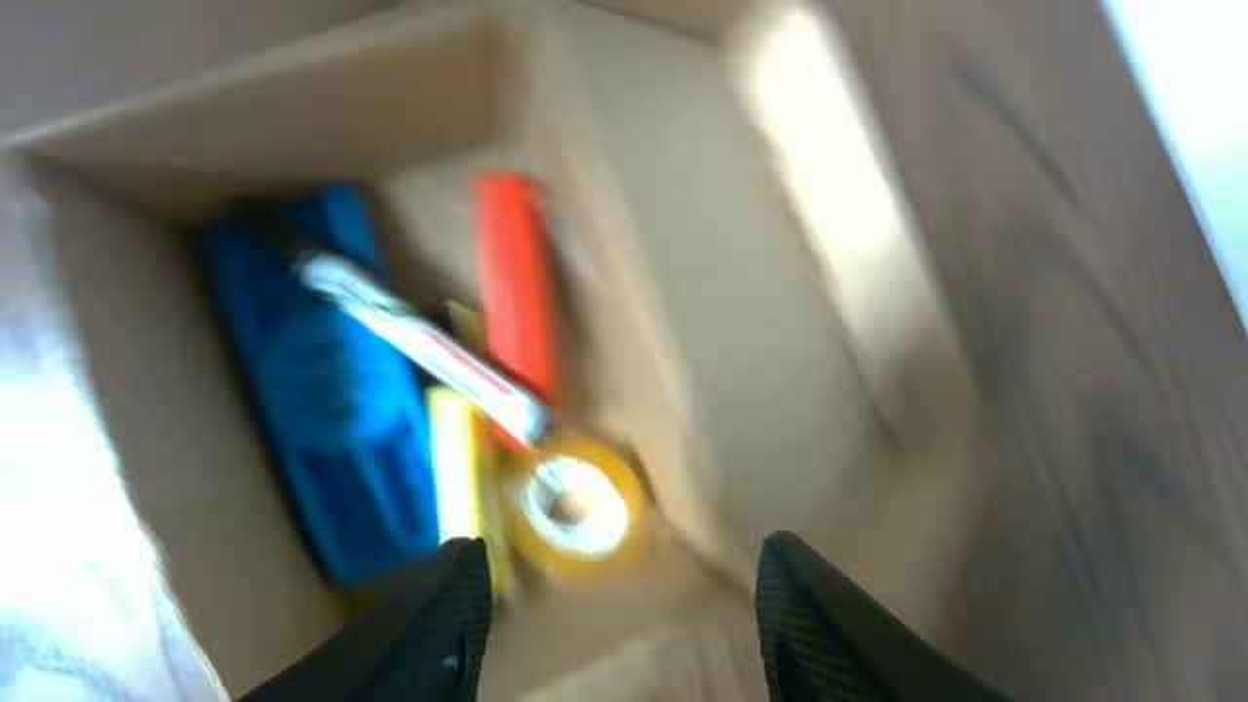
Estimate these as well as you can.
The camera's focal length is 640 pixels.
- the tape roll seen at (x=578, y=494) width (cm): 5.6
